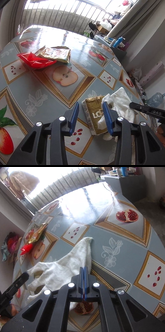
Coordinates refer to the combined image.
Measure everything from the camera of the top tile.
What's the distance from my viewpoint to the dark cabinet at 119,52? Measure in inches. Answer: 41.8
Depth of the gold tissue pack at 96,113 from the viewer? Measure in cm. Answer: 13.4
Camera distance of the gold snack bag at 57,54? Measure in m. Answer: 0.217
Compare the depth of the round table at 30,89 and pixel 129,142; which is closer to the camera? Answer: pixel 129,142
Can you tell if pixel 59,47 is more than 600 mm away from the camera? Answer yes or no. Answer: no
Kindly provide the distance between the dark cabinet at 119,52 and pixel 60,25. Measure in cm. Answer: 170.4
